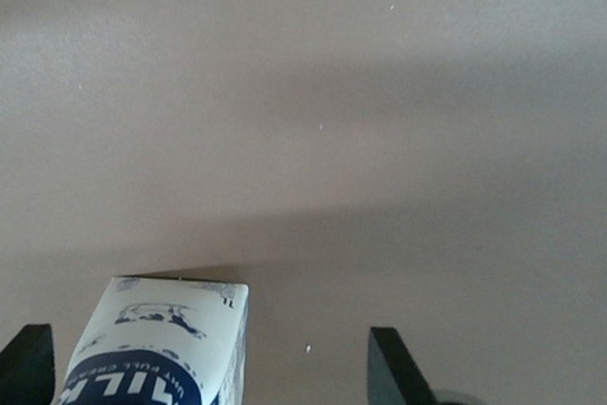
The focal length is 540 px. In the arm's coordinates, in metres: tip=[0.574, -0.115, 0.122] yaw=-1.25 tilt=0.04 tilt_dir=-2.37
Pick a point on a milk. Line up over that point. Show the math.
Milk: at (161, 373)
Spot straight below the gripper: (221, 239)
Error right in the image ≈ -0.018 m
Error up in the image ≈ -0.012 m
Image right, in the arm's axes = (cos(yaw), sin(yaw)) = (cos(-1.25), sin(-1.25)) = (0.315, -0.949)
Image up, in the arm's axes = (-sin(yaw), cos(yaw)) = (0.949, 0.315)
Move = error right * image right + error up * image up = -0.018 * (0.315, -0.949) + (-0.012) * (0.949, 0.315) = (-0.017, 0.013) m
Target = tip + move = (0.574, -0.115) + (-0.017, 0.013) = (0.557, -0.102) m
Length of the move = sqrt((-0.017)^2 + 0.013^2) = 0.021 m
Lined up before the move (within 0.02 m)? 0.021 >= 0.02, so no
